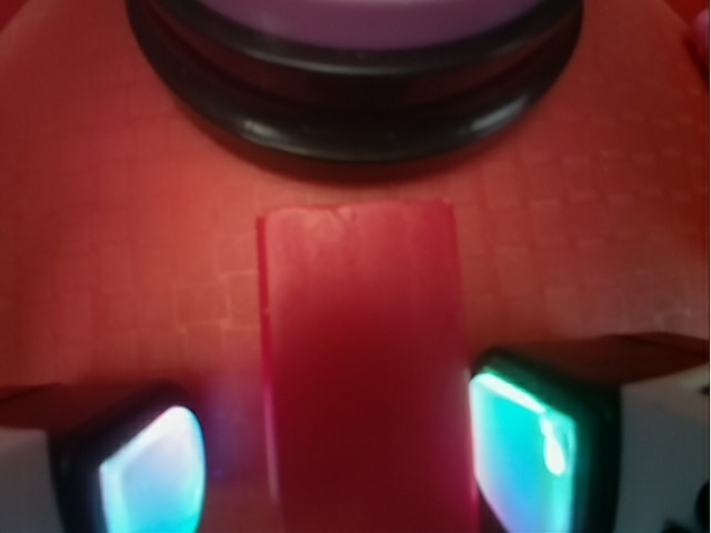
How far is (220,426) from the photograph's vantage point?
0.066m

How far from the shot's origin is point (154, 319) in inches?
2.62

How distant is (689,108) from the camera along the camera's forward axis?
0.071 metres

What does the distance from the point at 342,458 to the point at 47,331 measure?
60 millimetres

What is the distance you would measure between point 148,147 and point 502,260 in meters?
0.072

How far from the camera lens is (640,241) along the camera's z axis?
0.227 ft

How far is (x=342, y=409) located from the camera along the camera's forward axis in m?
0.050

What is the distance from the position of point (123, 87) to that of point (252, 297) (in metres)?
0.051

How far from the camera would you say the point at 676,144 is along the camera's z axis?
0.232ft

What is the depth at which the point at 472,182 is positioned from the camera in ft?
0.230

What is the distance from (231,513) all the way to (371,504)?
31 millimetres

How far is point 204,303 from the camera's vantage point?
0.220ft

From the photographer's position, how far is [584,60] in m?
0.072

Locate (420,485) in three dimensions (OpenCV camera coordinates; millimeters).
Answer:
(11, 30, 49)

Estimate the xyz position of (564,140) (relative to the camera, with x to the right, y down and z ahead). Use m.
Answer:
(0.045, -0.026, 0.071)

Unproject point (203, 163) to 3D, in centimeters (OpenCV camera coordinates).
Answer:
(-2.6, -2.1, 6.9)

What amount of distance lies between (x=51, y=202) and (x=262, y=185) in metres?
0.042

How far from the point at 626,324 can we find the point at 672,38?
0.069 metres
